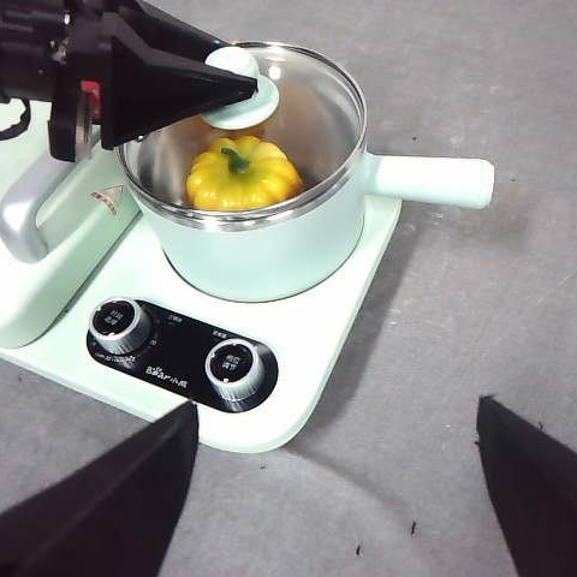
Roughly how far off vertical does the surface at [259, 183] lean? 76 degrees
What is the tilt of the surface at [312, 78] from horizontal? 49 degrees
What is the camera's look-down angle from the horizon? 57 degrees
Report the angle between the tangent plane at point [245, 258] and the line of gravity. 3 degrees
